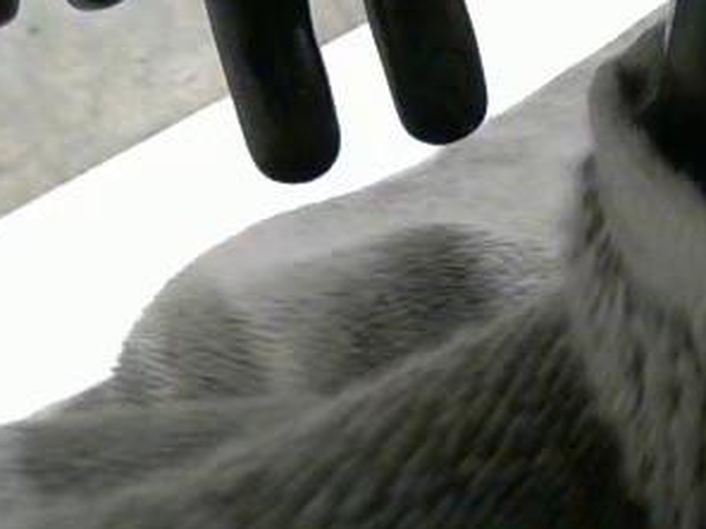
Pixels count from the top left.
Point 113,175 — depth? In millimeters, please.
622mm
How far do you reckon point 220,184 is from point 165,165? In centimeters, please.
8.8cm
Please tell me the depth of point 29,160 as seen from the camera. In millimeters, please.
644mm
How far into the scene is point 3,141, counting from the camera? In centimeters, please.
63.5cm
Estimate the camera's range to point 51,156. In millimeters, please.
648mm
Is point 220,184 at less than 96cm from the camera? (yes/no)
Yes
